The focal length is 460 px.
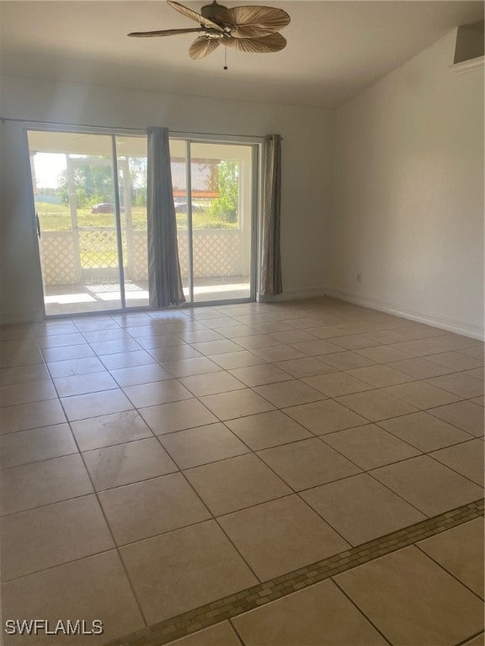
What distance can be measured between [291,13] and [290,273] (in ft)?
10.8

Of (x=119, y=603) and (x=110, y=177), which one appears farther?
(x=110, y=177)

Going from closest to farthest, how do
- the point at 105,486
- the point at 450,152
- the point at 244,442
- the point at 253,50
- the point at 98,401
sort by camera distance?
the point at 105,486, the point at 244,442, the point at 98,401, the point at 253,50, the point at 450,152

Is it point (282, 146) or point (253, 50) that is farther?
point (282, 146)

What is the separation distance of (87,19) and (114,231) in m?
2.84

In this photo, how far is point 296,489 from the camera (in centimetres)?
217

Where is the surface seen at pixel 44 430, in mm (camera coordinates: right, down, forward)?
(-1176, 637, 2721)

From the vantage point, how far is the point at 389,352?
4.23 meters

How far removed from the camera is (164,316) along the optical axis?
5496 mm

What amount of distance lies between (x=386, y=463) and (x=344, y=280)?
172 inches

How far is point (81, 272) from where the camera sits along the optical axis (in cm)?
673

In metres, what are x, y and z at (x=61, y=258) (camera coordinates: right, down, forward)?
(-2.66, -0.95, 6.75)

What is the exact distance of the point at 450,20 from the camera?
165 inches

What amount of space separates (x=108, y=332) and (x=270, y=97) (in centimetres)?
351

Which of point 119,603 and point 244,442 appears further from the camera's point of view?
point 244,442

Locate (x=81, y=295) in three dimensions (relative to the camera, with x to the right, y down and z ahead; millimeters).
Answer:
(-2282, -387, 6492)

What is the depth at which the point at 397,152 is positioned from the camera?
5.34m

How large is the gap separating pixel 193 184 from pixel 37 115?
1940 millimetres

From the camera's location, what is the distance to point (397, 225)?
5.46 meters

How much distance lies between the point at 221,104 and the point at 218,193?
3.73 feet

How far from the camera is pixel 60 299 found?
628 centimetres

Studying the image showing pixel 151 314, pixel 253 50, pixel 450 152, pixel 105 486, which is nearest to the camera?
pixel 105 486

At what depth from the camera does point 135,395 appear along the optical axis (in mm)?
3213
